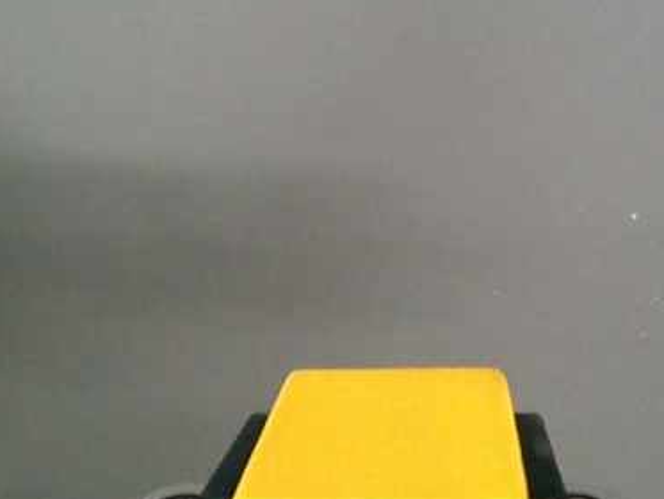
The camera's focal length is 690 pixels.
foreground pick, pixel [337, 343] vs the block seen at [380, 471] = The block seen at [380, 471].
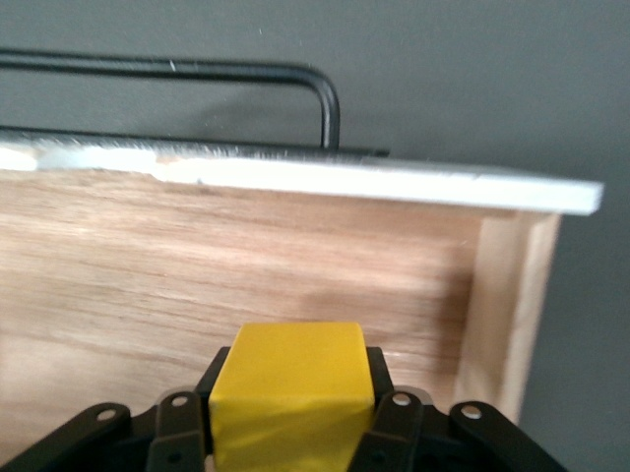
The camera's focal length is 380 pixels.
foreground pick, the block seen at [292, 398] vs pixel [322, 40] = The block seen at [292, 398].
